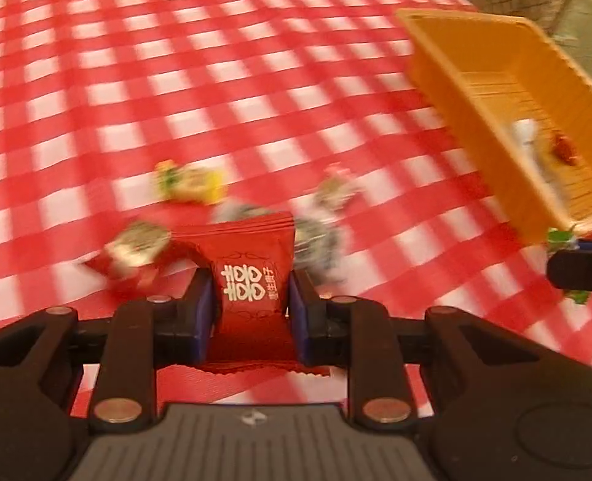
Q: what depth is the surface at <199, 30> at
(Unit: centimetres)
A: 42.4 cm
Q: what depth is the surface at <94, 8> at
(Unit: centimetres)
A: 41.8 cm
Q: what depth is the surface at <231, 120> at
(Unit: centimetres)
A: 35.9 cm
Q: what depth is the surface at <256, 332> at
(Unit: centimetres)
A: 14.0 cm
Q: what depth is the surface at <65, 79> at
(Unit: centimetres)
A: 34.6 cm
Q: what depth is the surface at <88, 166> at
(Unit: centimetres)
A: 30.2 cm
